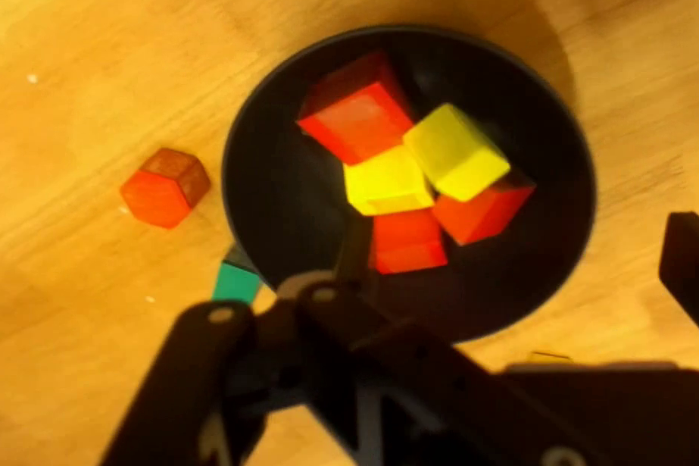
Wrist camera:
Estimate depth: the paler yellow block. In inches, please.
10.0 inches
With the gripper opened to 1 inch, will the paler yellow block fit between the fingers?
no
